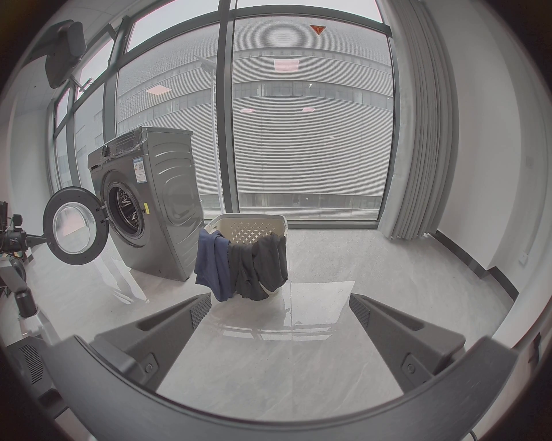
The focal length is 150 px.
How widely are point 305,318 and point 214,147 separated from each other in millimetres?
1345

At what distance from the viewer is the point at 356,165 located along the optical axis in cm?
119.2

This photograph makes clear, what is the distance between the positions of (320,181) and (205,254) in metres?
1.085

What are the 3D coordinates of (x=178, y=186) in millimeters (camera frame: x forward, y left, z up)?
(708, 522, 181)

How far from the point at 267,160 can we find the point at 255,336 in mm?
1202

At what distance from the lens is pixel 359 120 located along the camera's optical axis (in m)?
1.022

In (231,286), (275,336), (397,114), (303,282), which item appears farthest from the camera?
(397,114)

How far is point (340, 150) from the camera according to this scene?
1.148 m

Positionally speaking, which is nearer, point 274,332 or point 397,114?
point 274,332

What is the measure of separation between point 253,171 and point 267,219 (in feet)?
2.072

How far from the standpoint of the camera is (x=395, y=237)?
1.108 metres

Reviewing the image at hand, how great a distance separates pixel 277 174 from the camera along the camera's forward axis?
4.123 feet

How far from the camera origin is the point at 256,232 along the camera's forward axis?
834 millimetres

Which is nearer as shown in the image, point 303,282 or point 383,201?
point 303,282

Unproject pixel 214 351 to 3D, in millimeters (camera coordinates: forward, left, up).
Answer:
(447, 246, -523)

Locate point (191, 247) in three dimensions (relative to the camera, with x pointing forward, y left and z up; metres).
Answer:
(0.838, 0.522, -0.163)

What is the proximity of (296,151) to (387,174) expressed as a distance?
90.6 centimetres

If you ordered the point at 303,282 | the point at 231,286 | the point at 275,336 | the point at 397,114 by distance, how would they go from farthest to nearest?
the point at 397,114 → the point at 303,282 → the point at 231,286 → the point at 275,336

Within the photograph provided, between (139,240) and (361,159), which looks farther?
(361,159)

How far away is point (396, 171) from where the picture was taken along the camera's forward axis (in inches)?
38.42

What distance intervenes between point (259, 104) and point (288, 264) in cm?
123.5

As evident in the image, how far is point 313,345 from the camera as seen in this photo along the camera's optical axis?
1.575 feet

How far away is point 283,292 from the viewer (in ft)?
2.427
